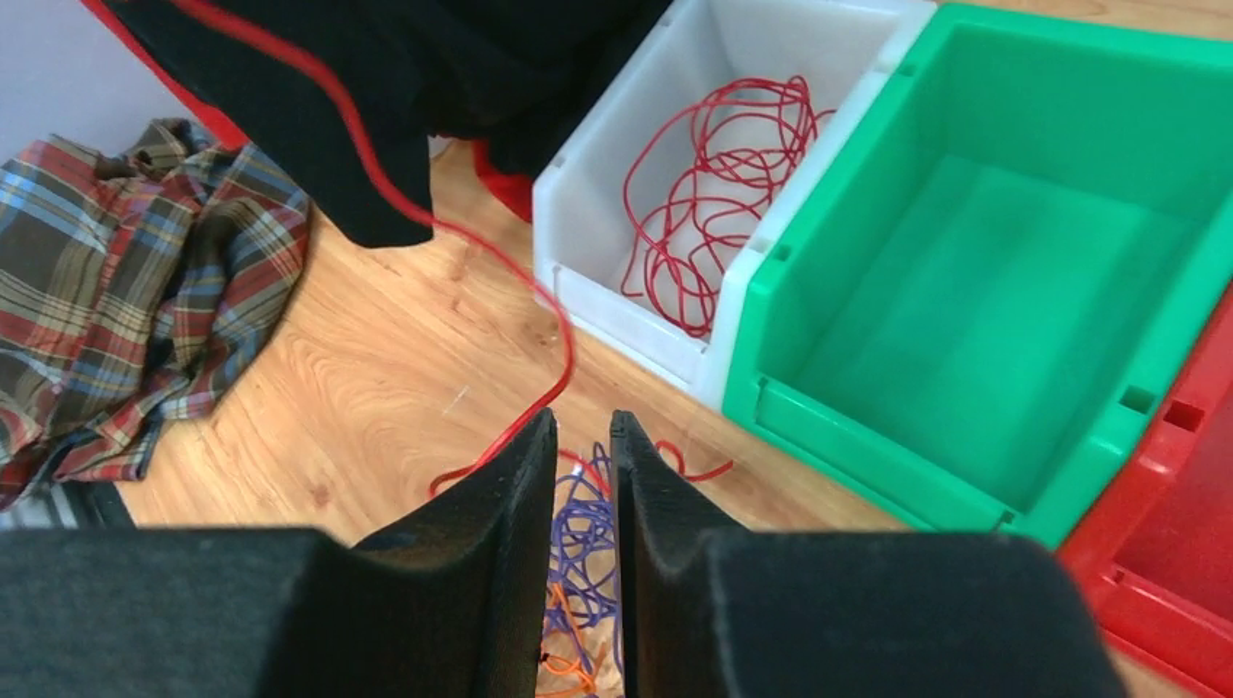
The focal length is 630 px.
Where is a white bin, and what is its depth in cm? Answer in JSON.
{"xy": [836, 42], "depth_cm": 28.0}
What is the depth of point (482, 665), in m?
0.064
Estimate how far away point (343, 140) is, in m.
0.243
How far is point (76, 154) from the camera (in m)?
0.413
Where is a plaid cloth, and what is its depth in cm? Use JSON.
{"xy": [156, 236], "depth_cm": 41.3}
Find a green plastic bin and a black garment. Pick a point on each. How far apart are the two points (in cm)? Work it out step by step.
Green plastic bin: at (990, 279), depth: about 27.0 cm
Black garment: at (468, 69), depth: about 27.2 cm
Difference in the image plane: about 24.6 cm
Depth difference = 27.2 - 27.0 = 0.2 cm
Straight-line distance = sqrt(difference in the image plane^2 + depth difference^2) = sqrt(24.6^2 + 0.2^2) = 24.6 cm
